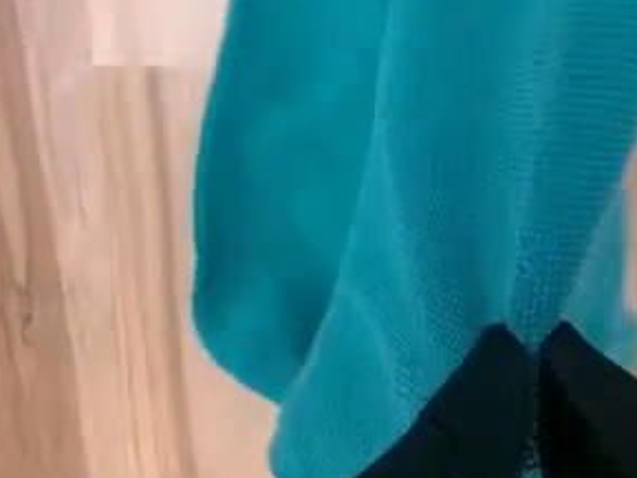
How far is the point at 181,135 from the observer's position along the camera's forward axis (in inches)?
7.63

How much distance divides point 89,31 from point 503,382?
15.5cm

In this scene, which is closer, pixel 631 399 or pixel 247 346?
pixel 631 399

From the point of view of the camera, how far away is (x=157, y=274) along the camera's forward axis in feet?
0.661

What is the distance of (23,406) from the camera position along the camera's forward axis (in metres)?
0.212

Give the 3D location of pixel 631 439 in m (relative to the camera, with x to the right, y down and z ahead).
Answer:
(0.030, 0.020, 0.064)

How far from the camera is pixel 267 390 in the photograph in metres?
0.186

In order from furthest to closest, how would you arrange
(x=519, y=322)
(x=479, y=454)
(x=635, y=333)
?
(x=635, y=333) > (x=519, y=322) > (x=479, y=454)

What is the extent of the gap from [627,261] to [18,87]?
0.527 ft

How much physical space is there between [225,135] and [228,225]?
2.2 cm

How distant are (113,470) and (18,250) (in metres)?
0.064

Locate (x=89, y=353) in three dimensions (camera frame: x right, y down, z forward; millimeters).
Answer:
(-60, 31, 208)

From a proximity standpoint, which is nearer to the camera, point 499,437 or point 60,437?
point 499,437

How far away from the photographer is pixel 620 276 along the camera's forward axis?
6.69 inches

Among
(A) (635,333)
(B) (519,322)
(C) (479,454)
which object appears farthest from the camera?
(A) (635,333)

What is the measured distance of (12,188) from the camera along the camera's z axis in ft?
0.668

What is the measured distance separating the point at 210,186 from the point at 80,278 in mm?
48

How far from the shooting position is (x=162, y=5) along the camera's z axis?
0.624 ft

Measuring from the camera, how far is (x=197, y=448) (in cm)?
20.5

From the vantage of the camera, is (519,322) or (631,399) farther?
(519,322)

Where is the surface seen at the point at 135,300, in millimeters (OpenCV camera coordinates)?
(-47, 16, 204)

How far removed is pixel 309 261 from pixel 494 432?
113 millimetres

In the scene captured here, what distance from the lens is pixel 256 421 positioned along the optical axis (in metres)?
0.199
